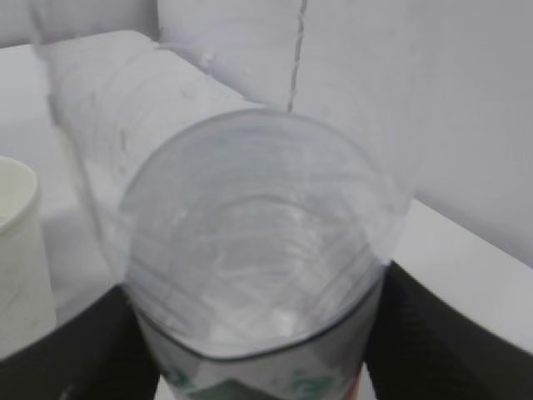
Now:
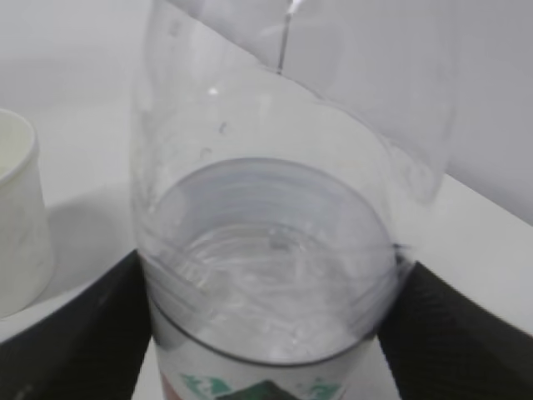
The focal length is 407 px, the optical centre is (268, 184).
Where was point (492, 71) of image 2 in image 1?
[483, 123]
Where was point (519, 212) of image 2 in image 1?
[521, 254]
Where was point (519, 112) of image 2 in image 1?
[512, 160]
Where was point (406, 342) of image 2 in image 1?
on the gripper
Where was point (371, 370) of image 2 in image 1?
out of view
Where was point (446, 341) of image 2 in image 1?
on the gripper
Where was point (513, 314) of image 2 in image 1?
hidden
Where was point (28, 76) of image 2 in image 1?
[52, 139]
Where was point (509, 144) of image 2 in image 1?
[505, 190]
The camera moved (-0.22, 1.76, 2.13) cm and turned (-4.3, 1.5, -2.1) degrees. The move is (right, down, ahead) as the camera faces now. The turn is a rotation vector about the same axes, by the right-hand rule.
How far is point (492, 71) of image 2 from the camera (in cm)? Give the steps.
Same point in image 1: (483, 123)
Lens distortion: small
Without the rotation = (483, 123) rotated by (4.3, -1.5, 2.1) degrees = (475, 100)
Disparity in y = 100 - 71 = 29 px
Pixels from centre = 100 - 184 = -84 px
Depth = (focal length * move down - pixels from centre * move ahead) / disparity = (407 * 1.76 - (-84) * 2.13) / 29 = (716.32 - (-178.92)) / 29 = 895.24 / 29 = 30.9 cm
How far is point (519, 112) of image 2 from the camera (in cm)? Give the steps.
Same point in image 1: (512, 160)
Lens distortion: small
Without the rotation = (512, 160) rotated by (4.3, -1.5, 2.1) degrees = (500, 138)
Disparity in y = 138 - 112 = 26 px
Pixels from centre = 138 - 184 = -46 px
Depth = (focal length * move down - pixels from centre * move ahead) / disparity = (407 * 1.76 - (-46) * 2.13) / 26 = (716.32 - (-97.98)) / 26 = 814.3 / 26 = 31.3 cm
